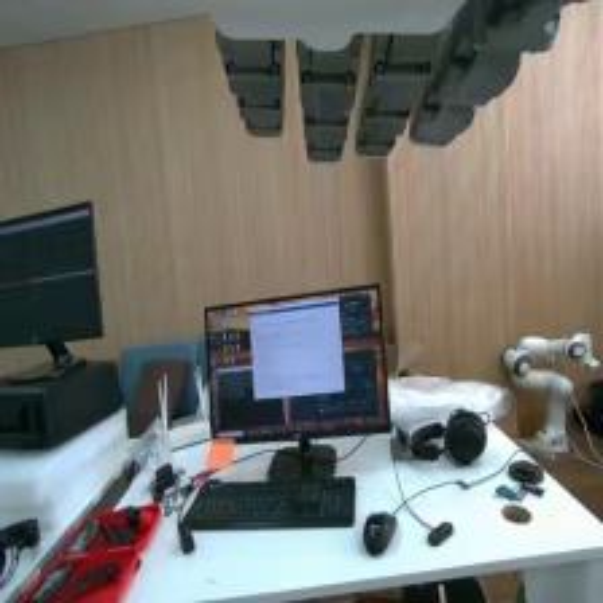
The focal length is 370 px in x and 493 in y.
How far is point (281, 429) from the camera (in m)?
1.08
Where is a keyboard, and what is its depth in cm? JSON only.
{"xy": [308, 504], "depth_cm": 91.3}
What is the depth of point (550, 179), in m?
2.54
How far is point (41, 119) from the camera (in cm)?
272.1
